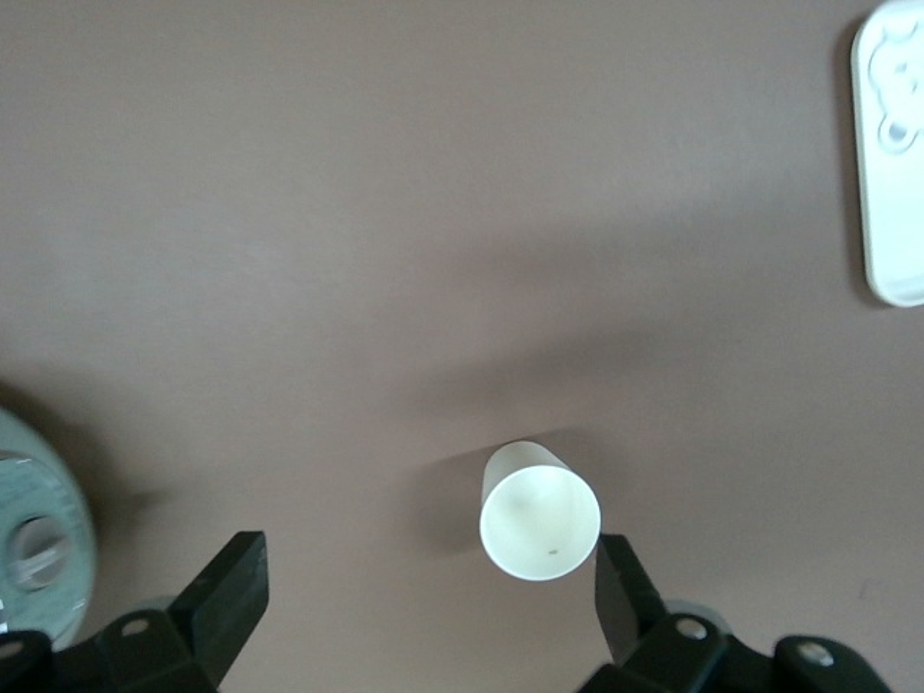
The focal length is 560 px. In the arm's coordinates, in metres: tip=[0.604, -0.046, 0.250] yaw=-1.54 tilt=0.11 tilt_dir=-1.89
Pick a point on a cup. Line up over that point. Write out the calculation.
Cup: at (537, 547)
Spot straight below the gripper: (418, 396)
Offset right in the image ≈ 0.077 m
Offset up in the image ≈ -0.097 m
Image right, in the arm's axes = (cos(yaw), sin(yaw)) = (cos(-1.54), sin(-1.54)) = (0.031, -1.000)
Image up, in the arm's axes = (-sin(yaw), cos(yaw)) = (1.000, 0.031)
Move = offset right × image right + offset up × image up = 0.077 × (0.031, -1.000) + (-0.097) × (1.000, 0.031) = (-0.095, -0.080) m
New position = tip + move = (0.604, -0.046) + (-0.095, -0.080) = (0.509, -0.126) m
Length of the move = √((-0.095)² + (-0.080)²) = 0.124 m
Lined up already (within 0.02 m)? 0.124 ≥ 0.02, so no
